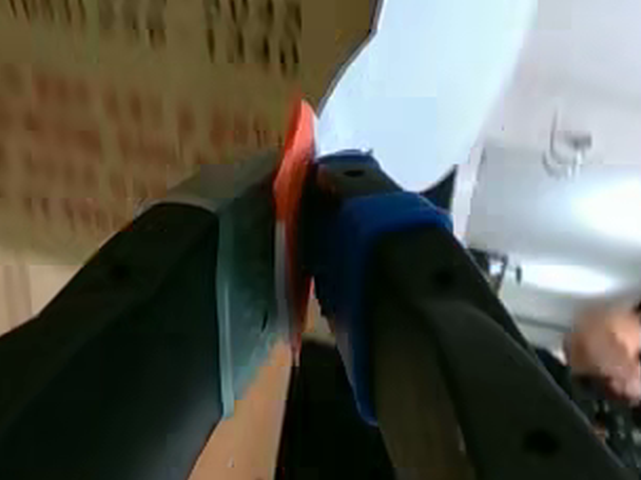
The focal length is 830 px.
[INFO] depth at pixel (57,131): 172mm.
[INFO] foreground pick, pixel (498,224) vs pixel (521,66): Pixel (521,66).
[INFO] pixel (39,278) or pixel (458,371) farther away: Pixel (39,278).
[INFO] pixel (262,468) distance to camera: 758mm.
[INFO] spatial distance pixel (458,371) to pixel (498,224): 3067mm.
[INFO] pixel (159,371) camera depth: 89mm.
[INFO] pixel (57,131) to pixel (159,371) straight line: 98mm.
